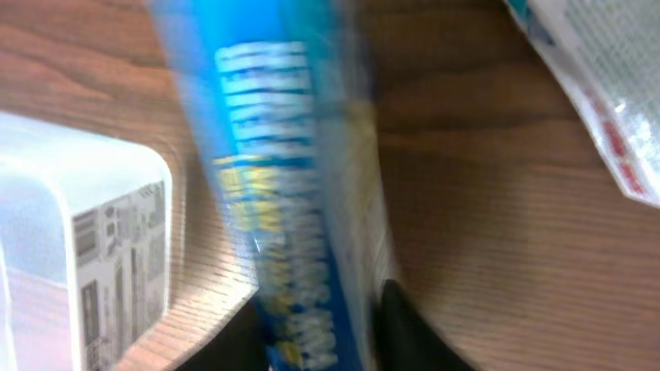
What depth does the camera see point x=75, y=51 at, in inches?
~7.0 inches

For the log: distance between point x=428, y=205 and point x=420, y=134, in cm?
~3.3 centimeters

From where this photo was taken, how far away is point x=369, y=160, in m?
~0.152 meters

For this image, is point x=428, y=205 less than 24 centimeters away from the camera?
yep

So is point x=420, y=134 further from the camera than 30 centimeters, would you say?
nope

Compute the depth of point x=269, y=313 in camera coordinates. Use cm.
~7.3 centimeters

